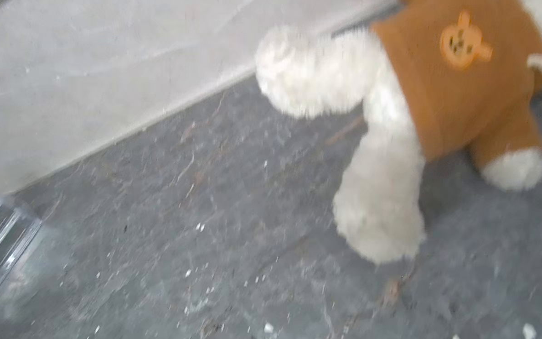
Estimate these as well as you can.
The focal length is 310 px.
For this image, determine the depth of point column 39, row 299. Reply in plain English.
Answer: That's 451 mm.
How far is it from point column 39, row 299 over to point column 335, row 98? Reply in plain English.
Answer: Estimated: 479 mm.
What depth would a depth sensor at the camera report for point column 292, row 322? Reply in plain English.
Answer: Close to 275 mm.
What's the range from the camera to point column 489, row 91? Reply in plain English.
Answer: 212 mm or so.
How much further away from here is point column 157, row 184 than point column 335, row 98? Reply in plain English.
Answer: 200 mm more distance.
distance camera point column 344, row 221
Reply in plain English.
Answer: Somewhere near 239 mm.
